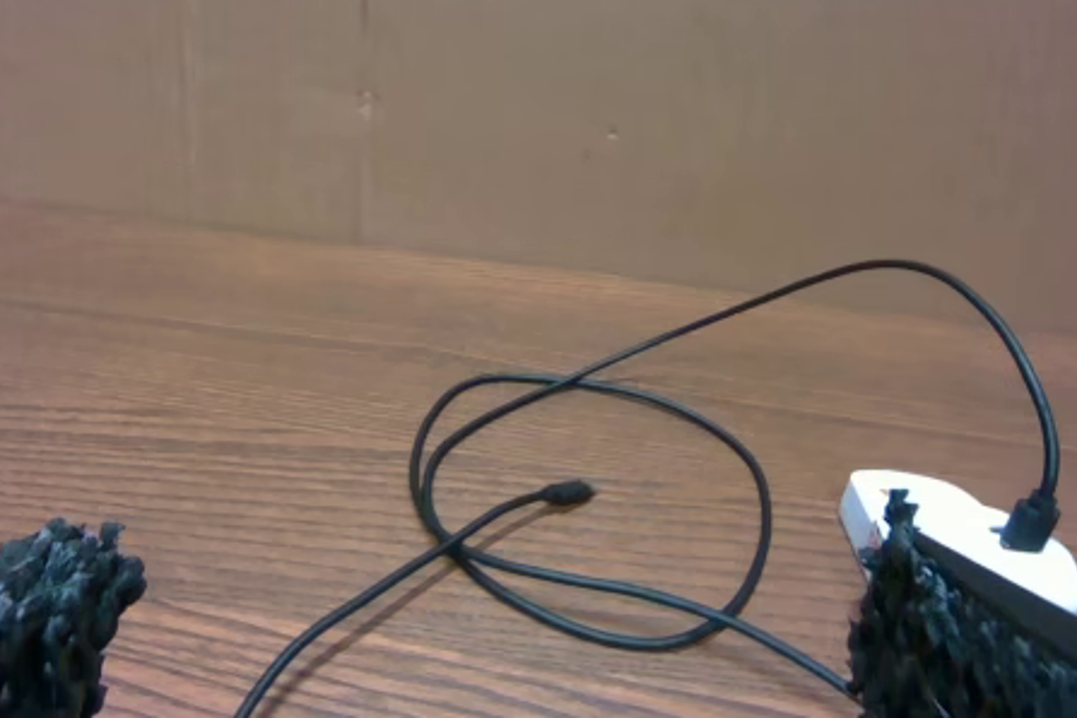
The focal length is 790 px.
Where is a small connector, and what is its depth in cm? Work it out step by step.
Pixel: (1037, 514)
Edge pixels: (1017, 551), (1045, 495)
Span in the image = sqrt((1045 - 1017)^2 + (551 - 495)^2) = 63 px
Physical span ≈ 2.4 cm
Depth = focal length * physical span / span in the image = 790 * 2.4 / 63 = 30.1 cm
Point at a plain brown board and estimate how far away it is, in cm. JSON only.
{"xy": [757, 66], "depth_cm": 56.0}
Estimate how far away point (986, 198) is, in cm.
57.5
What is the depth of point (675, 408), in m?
0.461
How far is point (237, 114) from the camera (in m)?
0.625
